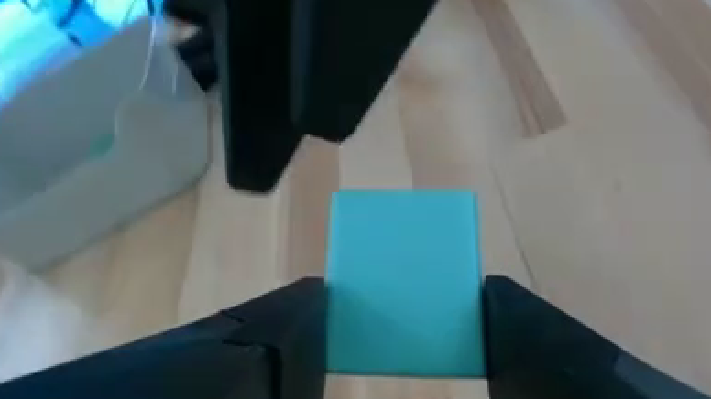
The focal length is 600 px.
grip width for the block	0.03 meters
